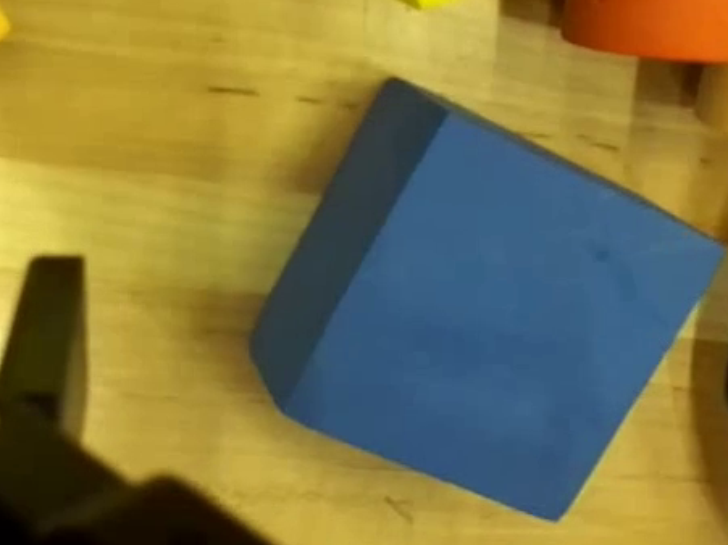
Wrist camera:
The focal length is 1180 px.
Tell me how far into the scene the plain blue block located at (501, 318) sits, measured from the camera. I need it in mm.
267 mm
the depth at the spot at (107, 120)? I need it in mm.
263 mm
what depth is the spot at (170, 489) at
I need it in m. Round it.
0.10 m
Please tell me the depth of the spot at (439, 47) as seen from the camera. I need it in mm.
282 mm
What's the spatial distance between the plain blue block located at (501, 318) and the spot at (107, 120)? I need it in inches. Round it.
4 in
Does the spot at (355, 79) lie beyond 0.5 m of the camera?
no
